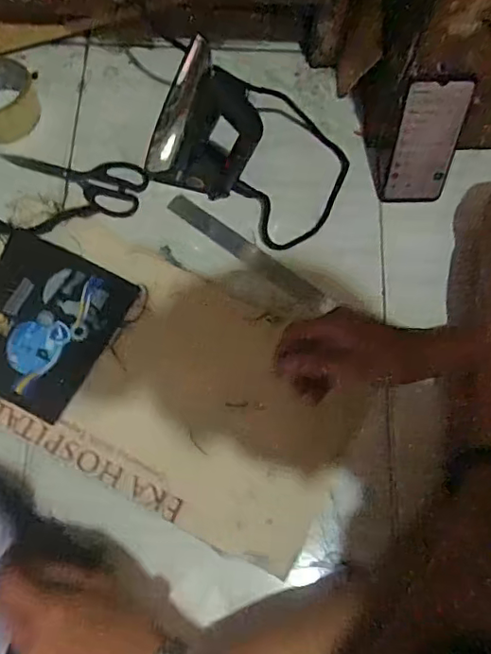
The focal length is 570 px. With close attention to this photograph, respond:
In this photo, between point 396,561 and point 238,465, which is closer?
point 396,561

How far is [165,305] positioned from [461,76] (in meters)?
0.38

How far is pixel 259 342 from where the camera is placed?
618 millimetres

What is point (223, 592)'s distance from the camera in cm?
56.0

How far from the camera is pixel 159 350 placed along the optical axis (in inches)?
23.95

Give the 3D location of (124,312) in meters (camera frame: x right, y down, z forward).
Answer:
(-0.134, -0.016, 0.623)

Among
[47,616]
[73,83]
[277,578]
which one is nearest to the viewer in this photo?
[47,616]

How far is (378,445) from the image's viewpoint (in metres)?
0.57

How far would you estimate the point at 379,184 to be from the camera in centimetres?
67.2

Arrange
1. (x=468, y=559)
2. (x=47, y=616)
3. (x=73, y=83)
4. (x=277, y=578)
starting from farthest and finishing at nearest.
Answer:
(x=73, y=83), (x=277, y=578), (x=468, y=559), (x=47, y=616)

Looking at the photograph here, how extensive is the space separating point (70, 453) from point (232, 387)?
0.18 meters

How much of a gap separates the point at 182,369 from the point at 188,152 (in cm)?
24.6

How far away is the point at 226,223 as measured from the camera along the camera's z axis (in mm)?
680

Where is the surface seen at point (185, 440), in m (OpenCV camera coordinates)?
(-0.062, 0.118, 0.588)

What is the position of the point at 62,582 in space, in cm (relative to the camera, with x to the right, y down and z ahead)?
(-13.1, 18.4, 40.4)

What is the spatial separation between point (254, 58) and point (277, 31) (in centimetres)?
4.3

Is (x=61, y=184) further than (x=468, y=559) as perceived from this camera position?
Yes

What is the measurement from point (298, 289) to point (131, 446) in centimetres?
25.1

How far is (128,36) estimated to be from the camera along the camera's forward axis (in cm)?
72.1

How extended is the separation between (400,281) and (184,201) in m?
0.27

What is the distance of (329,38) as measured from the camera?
0.70 metres

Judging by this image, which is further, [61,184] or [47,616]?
[61,184]

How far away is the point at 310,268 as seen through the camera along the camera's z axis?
2.166 ft
